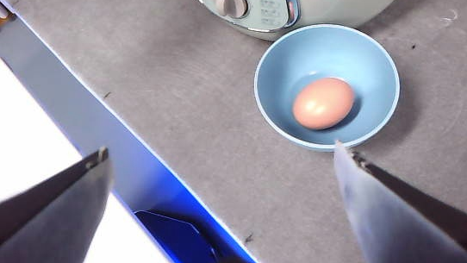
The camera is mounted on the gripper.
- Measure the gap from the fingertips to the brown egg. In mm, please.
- 222 millimeters
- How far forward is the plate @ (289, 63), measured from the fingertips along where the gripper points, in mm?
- 239 millimeters
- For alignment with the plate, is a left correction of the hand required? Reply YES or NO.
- NO
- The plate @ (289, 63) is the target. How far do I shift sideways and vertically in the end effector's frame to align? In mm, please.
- 61 millimeters right / 45 millimeters down
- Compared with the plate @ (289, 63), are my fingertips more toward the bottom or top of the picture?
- bottom
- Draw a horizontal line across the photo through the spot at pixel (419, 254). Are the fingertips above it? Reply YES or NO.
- YES
